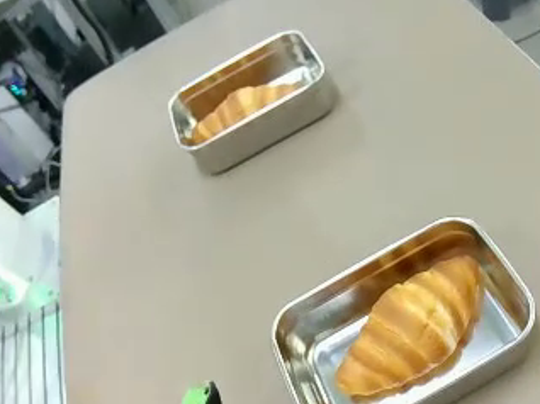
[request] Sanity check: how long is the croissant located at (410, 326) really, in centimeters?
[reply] Approximately 13.6 centimeters.
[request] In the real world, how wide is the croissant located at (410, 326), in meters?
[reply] Somewhere near 0.075 meters.
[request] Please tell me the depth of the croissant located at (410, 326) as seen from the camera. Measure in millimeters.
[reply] Its depth is about 453 millimeters.
